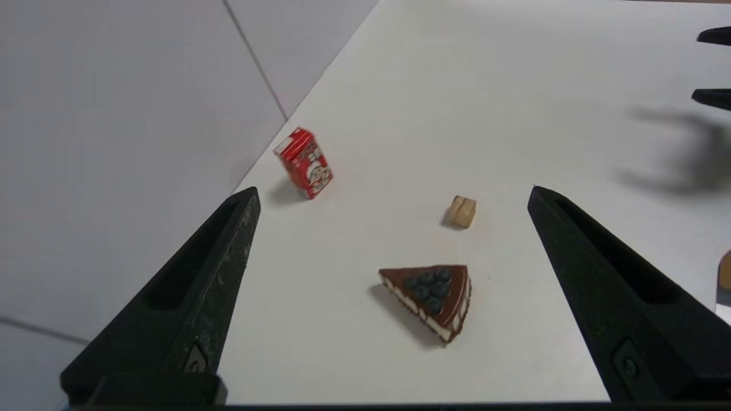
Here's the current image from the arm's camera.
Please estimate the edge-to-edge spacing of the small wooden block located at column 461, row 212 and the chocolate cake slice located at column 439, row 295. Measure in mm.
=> 68
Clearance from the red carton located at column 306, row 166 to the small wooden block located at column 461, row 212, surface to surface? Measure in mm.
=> 168
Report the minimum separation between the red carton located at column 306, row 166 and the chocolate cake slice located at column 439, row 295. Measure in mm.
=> 161
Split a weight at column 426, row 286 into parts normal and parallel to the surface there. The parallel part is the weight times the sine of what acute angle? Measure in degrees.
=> 3
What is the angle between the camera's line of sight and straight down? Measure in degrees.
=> 36
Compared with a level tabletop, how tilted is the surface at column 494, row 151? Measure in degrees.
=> 0
